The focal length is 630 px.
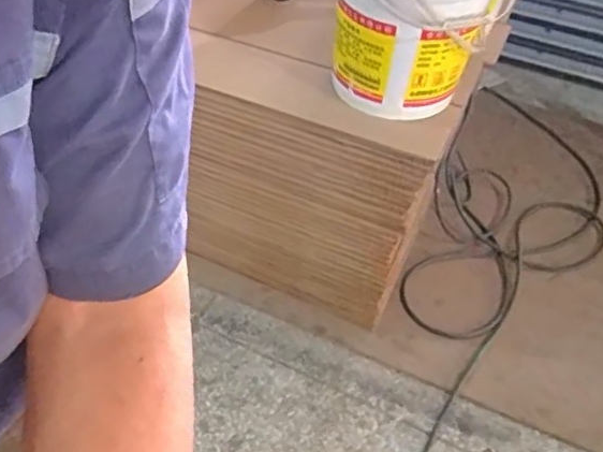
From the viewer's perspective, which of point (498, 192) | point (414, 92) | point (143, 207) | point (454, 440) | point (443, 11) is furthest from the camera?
point (498, 192)

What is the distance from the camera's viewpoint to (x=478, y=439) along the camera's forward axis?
55.69 inches

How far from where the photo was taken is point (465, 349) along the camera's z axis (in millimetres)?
1560

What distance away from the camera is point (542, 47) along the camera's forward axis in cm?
251.6

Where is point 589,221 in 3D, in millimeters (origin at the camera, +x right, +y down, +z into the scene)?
(812, -15, 1926)

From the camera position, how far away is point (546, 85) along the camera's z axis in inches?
92.67

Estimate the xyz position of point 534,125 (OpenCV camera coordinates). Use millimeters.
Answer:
(762, -338, 2199)

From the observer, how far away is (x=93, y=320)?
0.283 meters

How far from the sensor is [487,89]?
235.9 centimetres

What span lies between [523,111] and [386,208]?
1.203 meters

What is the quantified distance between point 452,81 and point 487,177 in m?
0.874

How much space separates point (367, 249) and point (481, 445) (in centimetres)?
47.4

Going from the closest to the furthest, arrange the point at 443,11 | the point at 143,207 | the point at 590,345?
the point at 143,207, the point at 443,11, the point at 590,345

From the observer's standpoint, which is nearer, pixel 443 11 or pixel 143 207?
pixel 143 207

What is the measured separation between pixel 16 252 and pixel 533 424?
1.428 metres

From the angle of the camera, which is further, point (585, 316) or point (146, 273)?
point (585, 316)

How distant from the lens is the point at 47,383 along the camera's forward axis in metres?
0.286

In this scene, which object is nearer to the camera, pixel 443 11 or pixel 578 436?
pixel 443 11

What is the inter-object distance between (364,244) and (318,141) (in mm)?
274

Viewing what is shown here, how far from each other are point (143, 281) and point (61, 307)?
1.64 inches

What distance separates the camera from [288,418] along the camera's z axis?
139.5cm

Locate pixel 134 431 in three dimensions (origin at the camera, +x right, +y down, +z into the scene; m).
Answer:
(-0.074, 0.091, 0.276)

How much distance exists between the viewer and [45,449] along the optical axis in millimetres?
280
